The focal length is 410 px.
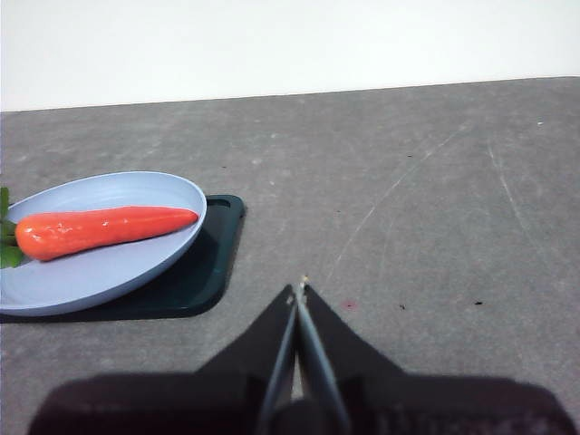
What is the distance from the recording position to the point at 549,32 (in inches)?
26.28

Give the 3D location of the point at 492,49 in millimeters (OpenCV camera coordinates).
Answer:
(325, -278, 684)

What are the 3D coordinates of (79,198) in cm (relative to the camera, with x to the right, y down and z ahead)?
(-21.4, -1.7, 40.3)

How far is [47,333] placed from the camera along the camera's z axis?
0.944 ft

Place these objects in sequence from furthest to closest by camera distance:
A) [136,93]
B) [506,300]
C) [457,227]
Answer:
[136,93] → [457,227] → [506,300]

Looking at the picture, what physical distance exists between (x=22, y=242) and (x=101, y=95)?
49.6 centimetres

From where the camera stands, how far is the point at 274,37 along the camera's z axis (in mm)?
679

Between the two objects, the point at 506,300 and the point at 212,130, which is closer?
the point at 506,300

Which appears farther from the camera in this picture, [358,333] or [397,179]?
[397,179]

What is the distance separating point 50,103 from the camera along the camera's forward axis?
2.433 ft

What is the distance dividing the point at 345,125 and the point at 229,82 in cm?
25.4

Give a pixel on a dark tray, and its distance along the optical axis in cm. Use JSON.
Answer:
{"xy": [203, 277], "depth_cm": 31.6}

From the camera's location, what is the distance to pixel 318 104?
67.0cm

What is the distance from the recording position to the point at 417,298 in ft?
0.952

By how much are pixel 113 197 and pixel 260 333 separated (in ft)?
1.195

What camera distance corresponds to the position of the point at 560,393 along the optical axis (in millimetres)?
223

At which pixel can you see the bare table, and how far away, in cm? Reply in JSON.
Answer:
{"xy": [408, 227], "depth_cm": 36.3}

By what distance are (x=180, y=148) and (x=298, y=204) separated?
0.229 meters

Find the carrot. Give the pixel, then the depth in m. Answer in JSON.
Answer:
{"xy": [103, 231], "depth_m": 0.337}

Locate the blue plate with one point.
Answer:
[137, 267]

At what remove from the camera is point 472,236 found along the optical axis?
34.4 centimetres
